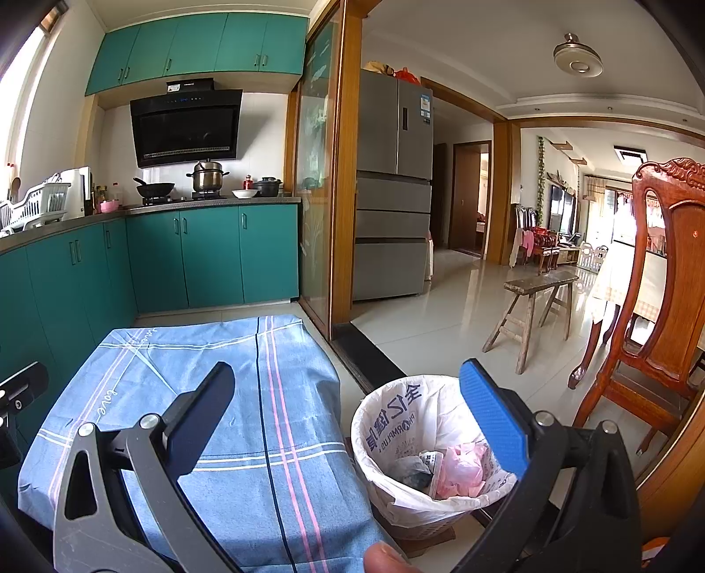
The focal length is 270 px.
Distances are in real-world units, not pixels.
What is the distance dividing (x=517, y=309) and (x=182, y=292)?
270.8 centimetres

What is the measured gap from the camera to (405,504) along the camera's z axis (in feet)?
0.760

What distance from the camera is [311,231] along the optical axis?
1.707 metres

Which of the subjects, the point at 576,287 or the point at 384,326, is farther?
the point at 576,287

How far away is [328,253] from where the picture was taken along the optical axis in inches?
57.17

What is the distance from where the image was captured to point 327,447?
11.95 inches

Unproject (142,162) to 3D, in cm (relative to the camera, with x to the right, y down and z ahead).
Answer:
(-172.3, -103.0, 159.8)

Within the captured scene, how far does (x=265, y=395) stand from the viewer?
0.395 m

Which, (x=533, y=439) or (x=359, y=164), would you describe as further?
(x=359, y=164)

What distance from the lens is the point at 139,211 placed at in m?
1.374

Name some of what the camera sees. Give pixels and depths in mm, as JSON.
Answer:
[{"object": "trash", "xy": [458, 472], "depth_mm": 348}, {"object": "lined bin", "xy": [397, 441], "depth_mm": 450}]

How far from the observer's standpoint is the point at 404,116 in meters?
1.797

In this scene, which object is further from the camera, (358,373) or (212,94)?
(212,94)

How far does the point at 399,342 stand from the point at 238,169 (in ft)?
6.218

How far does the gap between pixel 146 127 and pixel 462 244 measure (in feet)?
17.073

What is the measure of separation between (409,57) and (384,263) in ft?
7.754

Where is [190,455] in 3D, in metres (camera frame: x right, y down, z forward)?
(-0.054, 0.058, 0.067)

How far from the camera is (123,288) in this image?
131.9 centimetres
